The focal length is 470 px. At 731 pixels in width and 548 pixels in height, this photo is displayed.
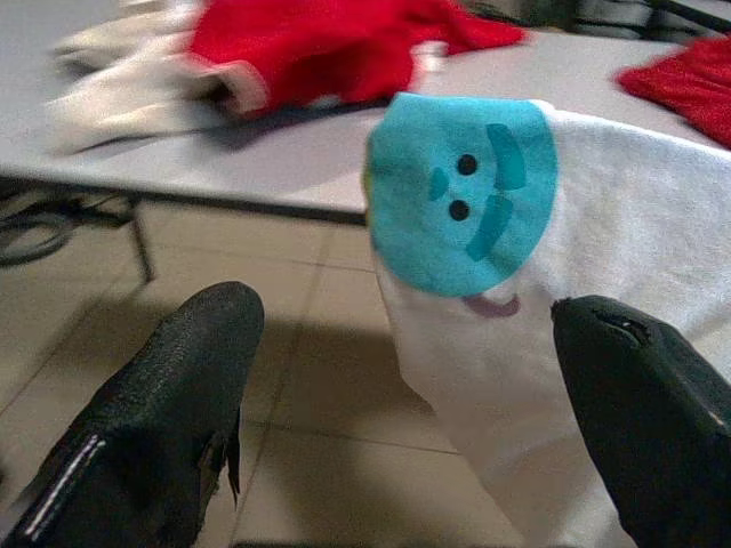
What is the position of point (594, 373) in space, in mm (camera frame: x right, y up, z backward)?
(41, -18, -83)

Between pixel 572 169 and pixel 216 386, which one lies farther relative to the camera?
pixel 572 169

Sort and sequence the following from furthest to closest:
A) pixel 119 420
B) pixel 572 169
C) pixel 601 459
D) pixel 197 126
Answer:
pixel 197 126, pixel 572 169, pixel 601 459, pixel 119 420

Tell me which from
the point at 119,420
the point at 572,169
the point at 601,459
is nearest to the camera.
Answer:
the point at 119,420

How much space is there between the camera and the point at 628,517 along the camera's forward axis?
0.074 m

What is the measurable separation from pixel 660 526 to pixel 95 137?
0.419 meters

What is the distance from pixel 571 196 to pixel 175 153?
1.039 feet

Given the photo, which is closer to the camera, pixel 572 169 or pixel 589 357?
pixel 589 357

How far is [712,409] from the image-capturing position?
60mm

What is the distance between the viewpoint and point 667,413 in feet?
0.213

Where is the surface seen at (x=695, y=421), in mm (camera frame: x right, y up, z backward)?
(43, -20, -61)

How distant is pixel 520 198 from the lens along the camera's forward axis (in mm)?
176

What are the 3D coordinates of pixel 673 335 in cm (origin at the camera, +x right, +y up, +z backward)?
(5.0, -1.0, -7.5)

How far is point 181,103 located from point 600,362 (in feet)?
1.314

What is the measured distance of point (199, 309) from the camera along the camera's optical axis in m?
0.080

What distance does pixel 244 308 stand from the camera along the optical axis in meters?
0.090

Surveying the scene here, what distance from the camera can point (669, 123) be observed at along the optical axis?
1.792ft

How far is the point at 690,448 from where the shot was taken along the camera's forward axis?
0.201 ft

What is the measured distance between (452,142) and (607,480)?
13.7 centimetres

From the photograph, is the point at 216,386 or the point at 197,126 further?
the point at 197,126

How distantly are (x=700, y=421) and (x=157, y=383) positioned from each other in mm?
72

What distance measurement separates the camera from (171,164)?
1.191 feet

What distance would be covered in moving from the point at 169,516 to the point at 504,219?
151 millimetres
